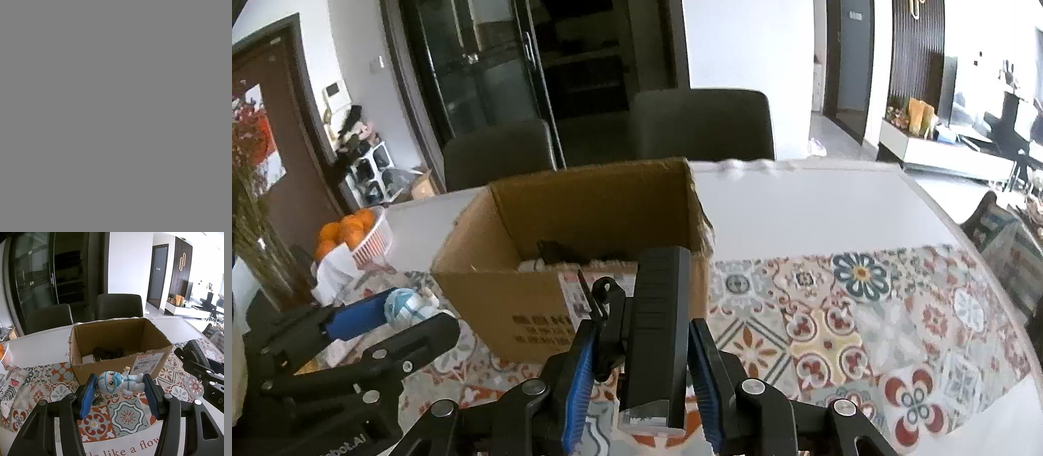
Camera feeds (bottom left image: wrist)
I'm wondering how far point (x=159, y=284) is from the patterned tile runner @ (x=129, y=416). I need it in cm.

Roughly 377.6 centimeters in a straight line.

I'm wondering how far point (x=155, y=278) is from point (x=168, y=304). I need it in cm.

Roughly 139.0 centimeters in a straight line.

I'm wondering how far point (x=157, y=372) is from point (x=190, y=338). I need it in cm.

Roughly 41.9 centimeters in a straight line.

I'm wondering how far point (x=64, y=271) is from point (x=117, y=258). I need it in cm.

Roughly 208.7 centimeters in a straight line.

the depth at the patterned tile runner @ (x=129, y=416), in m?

0.233 meters or so.

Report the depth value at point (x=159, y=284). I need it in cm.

Estimated at 289.6 centimeters.

